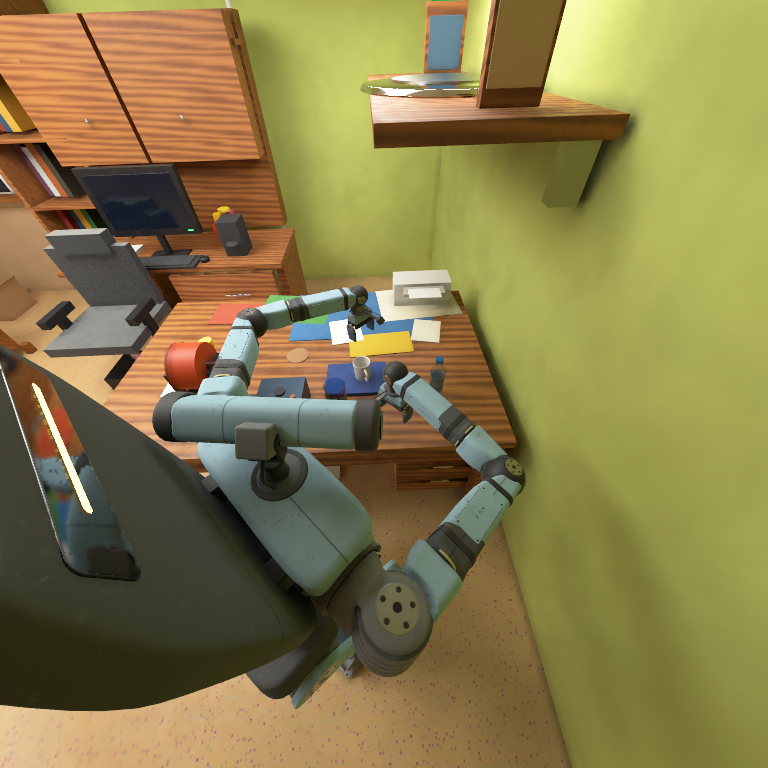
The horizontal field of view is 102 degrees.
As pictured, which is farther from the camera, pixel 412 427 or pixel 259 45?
pixel 259 45

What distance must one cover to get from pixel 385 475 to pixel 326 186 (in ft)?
9.075

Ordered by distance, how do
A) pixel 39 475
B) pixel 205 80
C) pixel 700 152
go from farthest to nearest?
pixel 205 80, pixel 700 152, pixel 39 475

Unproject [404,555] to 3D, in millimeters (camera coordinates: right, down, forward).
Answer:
(112, 934, 1685)

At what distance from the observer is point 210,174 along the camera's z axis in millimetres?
2621

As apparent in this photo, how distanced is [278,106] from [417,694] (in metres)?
3.974

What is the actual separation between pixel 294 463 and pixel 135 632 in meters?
0.378

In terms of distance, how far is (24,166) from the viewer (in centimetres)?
256.1

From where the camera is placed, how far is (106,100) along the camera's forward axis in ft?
7.018

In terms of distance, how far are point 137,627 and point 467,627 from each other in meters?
1.715

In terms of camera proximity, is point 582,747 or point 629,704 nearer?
point 629,704

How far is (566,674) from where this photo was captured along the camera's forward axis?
1.189 metres

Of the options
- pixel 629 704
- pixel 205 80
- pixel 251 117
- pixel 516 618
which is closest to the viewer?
pixel 629 704

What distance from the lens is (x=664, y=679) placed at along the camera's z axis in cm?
75.9

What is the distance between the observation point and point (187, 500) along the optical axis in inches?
17.45

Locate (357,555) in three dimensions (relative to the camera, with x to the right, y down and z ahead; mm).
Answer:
(-43, 276, 499)

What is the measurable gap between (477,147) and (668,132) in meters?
1.505

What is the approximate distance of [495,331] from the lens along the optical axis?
1.744 m

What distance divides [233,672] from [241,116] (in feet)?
10.048

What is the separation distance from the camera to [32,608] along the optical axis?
0.155 meters

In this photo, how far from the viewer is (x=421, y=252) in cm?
353.0

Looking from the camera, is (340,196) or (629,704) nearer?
(629,704)

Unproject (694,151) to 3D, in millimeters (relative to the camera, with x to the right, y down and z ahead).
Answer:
(633, -474, 631)
